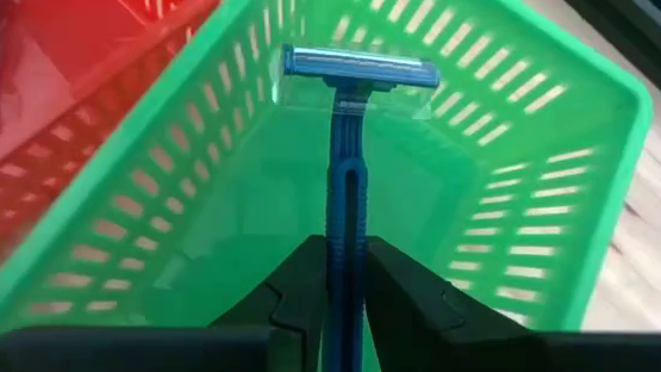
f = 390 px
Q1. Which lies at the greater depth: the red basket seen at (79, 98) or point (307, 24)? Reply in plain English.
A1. Farther: point (307, 24)

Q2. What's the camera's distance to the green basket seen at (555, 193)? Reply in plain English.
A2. Depth: 0.123 metres.

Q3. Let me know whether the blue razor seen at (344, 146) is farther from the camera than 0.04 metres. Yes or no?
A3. yes

